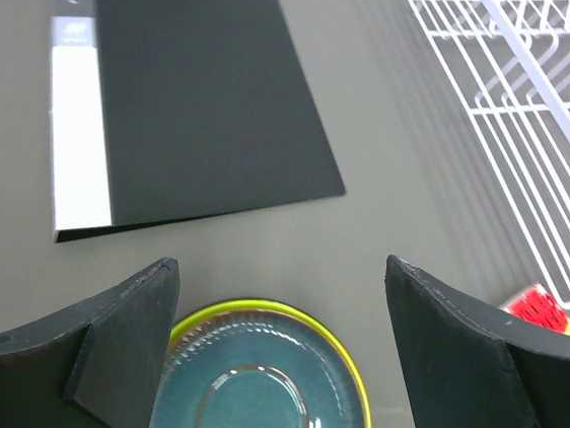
Of the surface at (244,383) and the surface at (203,233), the more remote from the camera is the surface at (203,233).
The image puts the surface at (426,200) at a depth of 36.3 centimeters.
The estimated depth of the surface at (32,271) from the camera is 28.5 centimeters.
